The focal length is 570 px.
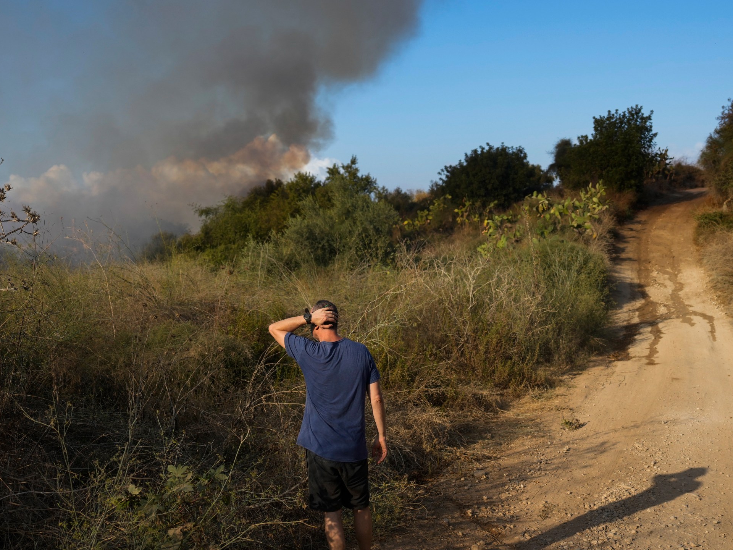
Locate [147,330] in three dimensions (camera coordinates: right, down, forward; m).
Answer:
(-2.43, 0.61, 6.19)

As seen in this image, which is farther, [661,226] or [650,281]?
[661,226]

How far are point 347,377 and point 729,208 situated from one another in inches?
784

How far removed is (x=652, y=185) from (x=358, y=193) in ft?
55.6

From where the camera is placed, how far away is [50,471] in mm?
3769

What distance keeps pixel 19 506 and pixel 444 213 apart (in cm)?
2143

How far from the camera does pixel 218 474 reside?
10.7 ft

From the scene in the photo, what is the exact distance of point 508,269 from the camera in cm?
989

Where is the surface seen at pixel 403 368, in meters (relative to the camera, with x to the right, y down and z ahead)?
(0.44, 1.14, 7.03)

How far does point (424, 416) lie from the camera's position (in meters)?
5.99

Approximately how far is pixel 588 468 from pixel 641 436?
1198mm

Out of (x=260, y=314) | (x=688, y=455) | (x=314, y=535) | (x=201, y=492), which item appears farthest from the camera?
(x=260, y=314)

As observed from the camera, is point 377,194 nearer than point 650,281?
No

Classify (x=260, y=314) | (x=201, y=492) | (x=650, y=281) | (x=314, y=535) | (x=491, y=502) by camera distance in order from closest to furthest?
(x=201, y=492)
(x=314, y=535)
(x=491, y=502)
(x=260, y=314)
(x=650, y=281)

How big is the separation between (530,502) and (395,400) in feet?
6.55

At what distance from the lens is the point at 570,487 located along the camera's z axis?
198 inches

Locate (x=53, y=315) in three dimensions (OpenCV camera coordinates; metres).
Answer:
(-3.03, 0.39, 5.33)

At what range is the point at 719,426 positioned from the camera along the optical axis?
21.5 feet

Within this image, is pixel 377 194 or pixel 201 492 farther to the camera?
pixel 377 194

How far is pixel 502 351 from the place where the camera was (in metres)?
8.23

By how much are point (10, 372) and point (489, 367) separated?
5.85m

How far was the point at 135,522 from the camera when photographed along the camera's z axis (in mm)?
3050

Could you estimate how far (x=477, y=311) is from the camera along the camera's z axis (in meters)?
8.54
